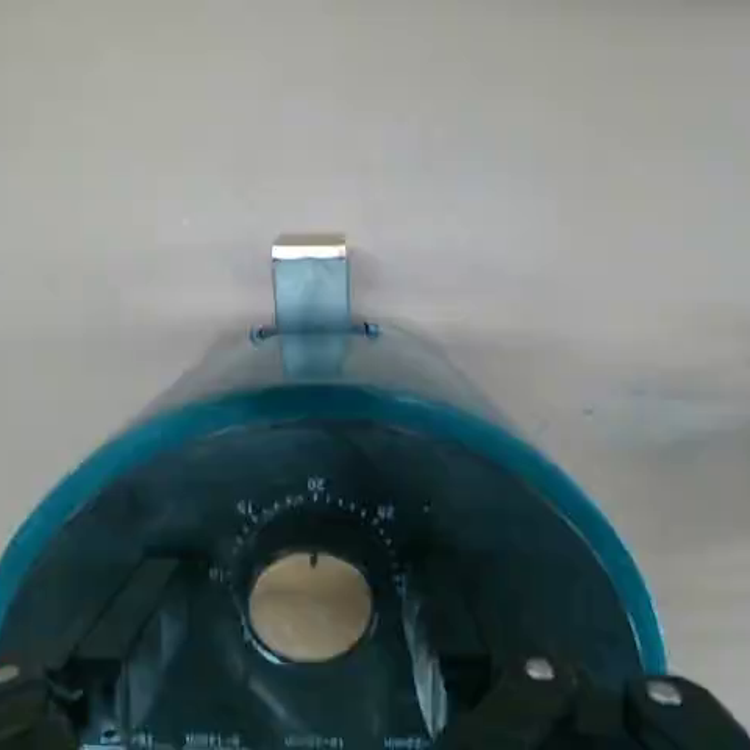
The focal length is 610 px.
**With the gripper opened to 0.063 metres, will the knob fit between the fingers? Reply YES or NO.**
YES.

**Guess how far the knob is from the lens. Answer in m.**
About 0.151 metres.

